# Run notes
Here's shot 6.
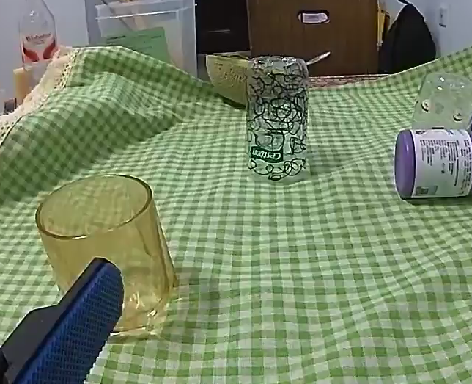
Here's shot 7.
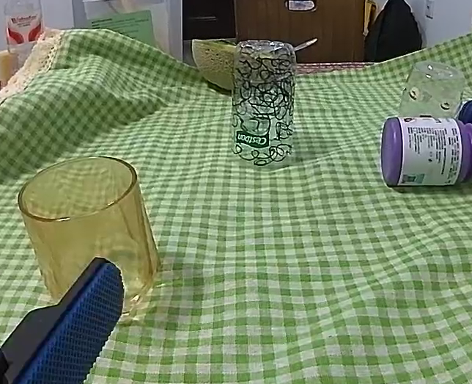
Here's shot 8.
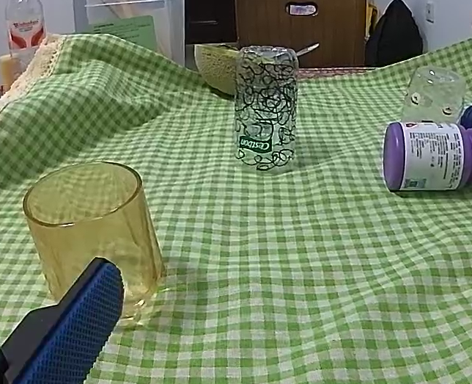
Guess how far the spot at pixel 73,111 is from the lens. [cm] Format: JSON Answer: {"value_cm": 50.5}
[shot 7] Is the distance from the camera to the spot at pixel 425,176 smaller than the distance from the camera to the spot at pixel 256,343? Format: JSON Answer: {"value": false}
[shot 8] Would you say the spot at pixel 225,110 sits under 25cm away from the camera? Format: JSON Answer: {"value": false}
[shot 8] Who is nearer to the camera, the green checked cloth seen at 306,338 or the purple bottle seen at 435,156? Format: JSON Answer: {"value": "green checked cloth"}
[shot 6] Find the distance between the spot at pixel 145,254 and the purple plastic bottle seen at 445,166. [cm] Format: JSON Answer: {"value_cm": 25.7}
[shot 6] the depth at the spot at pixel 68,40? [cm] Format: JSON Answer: {"value_cm": 267.4}
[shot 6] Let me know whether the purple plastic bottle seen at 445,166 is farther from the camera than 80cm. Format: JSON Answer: {"value": false}
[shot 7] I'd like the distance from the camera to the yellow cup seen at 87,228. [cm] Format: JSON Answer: {"value_cm": 23.3}
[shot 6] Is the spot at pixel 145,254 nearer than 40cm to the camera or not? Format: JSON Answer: {"value": true}
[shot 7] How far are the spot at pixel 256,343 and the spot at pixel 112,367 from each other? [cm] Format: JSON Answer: {"value_cm": 8.5}
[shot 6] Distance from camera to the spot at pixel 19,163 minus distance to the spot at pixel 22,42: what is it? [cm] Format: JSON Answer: {"value_cm": -16.7}
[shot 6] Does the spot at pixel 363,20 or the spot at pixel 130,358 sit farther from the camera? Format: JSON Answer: {"value": "spot at pixel 363,20"}
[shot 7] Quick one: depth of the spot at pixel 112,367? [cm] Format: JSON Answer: {"value_cm": 23.9}
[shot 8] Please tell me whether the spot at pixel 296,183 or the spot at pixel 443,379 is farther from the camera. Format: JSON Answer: {"value": "spot at pixel 296,183"}
